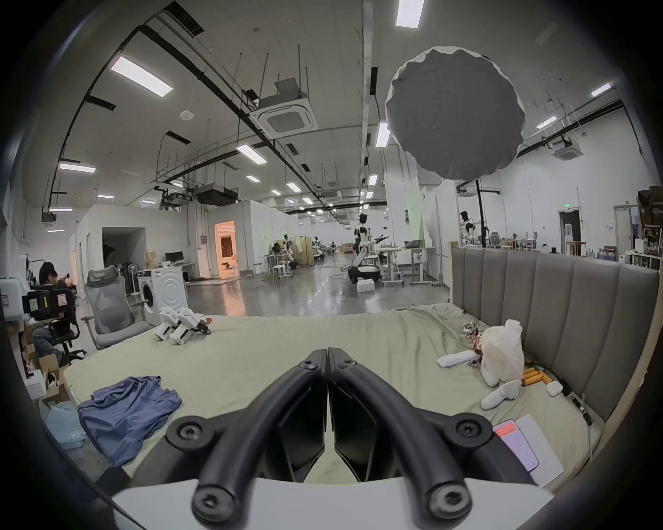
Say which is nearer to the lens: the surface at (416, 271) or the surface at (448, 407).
surface at (448, 407)
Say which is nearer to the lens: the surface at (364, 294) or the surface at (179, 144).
surface at (364, 294)
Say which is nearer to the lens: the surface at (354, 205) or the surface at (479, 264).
surface at (479, 264)
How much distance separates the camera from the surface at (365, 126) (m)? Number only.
4.48
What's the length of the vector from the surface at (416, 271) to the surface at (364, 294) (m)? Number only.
2.22
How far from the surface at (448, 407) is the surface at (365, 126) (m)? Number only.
5.92
